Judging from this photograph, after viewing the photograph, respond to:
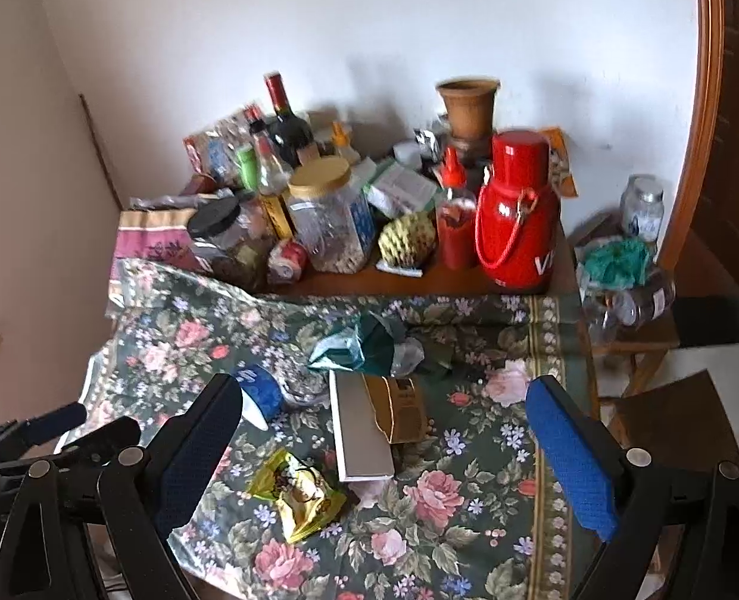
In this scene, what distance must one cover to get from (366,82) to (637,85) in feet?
1.747

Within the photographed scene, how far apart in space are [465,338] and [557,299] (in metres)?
0.127

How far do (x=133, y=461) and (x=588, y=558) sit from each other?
34.4 centimetres

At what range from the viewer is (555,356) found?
14.60 inches

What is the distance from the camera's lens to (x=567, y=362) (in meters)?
0.362

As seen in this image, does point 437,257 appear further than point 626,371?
No

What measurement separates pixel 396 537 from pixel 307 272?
0.406 meters

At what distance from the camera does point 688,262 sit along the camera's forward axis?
118.5 centimetres

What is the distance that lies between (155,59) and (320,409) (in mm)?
850

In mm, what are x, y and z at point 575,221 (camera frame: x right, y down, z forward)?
(465, -172, 722)

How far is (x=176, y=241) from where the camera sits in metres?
0.616

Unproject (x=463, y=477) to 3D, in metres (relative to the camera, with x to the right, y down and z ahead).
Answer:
(0.088, 0.170, 0.313)

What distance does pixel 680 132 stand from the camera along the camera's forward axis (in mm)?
486

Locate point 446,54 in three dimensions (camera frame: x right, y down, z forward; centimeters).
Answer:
(13.6, -43.8, 53.9)

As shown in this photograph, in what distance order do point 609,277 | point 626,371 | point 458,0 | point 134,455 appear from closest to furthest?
point 134,455 < point 458,0 < point 609,277 < point 626,371

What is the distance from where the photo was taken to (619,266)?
577 mm

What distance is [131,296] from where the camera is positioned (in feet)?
1.893

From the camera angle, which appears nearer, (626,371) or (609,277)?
(609,277)

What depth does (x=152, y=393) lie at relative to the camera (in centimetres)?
47.2

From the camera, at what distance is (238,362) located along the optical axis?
1.566ft

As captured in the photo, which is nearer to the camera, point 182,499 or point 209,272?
point 182,499

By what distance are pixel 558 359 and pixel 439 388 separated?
0.139 meters

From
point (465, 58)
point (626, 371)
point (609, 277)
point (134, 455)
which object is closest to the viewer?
point (134, 455)
